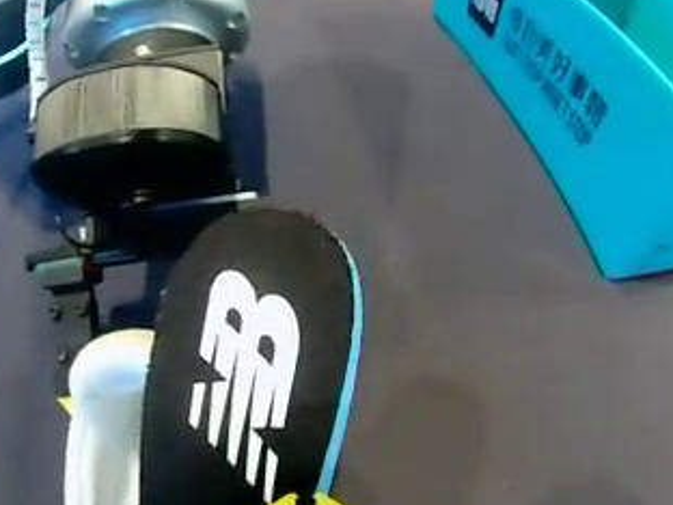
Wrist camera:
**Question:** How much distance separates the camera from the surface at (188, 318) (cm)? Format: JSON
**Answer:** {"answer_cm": 11.9}

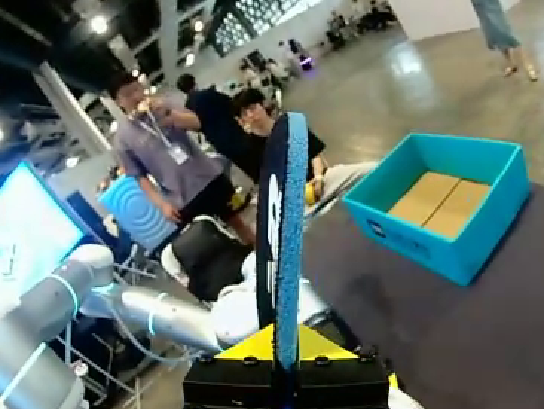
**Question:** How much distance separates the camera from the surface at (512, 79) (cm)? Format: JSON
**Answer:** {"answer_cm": 235.2}

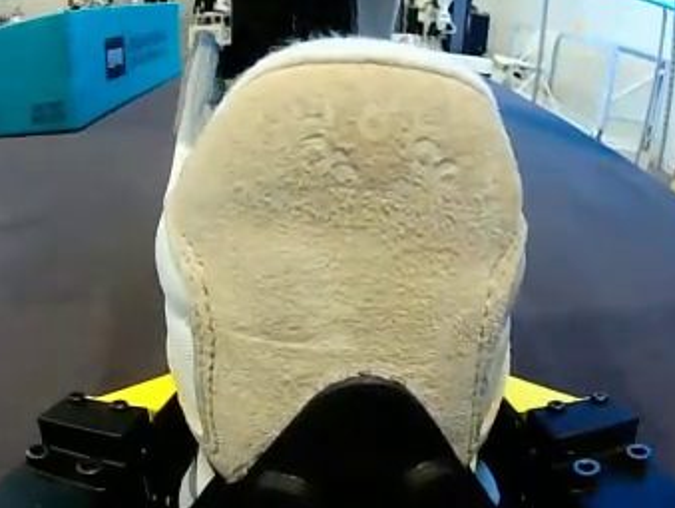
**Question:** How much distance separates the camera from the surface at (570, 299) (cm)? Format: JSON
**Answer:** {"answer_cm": 19.5}

